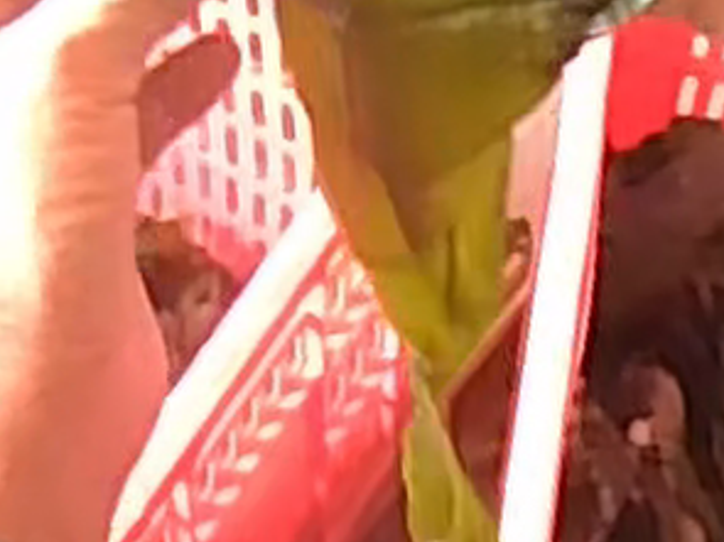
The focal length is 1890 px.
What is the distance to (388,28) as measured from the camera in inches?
14.77

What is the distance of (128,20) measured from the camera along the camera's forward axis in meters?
0.330

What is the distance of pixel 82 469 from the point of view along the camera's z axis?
314mm

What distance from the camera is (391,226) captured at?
1.386 ft

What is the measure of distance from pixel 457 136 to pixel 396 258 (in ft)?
0.145

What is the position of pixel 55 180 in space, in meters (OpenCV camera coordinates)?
(-0.051, -0.015, 0.311)

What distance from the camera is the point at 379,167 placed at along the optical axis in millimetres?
407

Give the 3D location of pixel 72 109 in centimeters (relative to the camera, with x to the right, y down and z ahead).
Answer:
(-4.9, -2.7, 31.7)

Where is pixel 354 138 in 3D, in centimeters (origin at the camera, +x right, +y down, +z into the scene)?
(-0.2, -2.9, 40.6)

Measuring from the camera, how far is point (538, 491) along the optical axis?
25.02 inches

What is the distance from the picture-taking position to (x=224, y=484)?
75.4cm

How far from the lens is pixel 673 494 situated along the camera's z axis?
0.904 meters

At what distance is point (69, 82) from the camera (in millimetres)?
318
